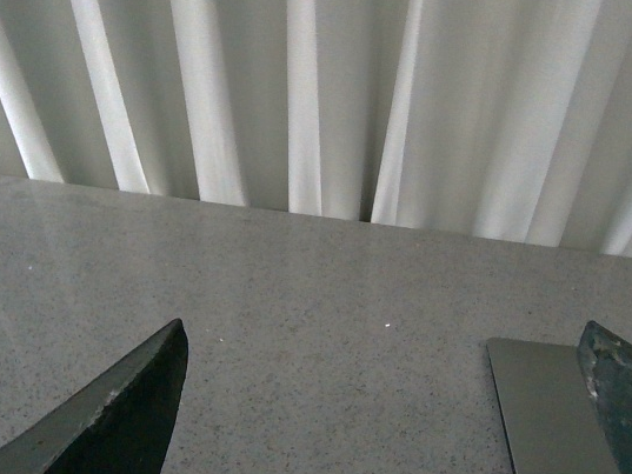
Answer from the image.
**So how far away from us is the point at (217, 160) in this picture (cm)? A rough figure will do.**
70 centimetres

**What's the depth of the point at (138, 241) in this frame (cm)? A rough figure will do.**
65 centimetres

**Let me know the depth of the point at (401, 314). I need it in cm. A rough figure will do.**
54 centimetres

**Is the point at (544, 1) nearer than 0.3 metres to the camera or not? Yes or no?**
no

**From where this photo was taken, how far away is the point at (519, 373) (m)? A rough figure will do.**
0.46 metres

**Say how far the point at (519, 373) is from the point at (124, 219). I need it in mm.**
563 millimetres

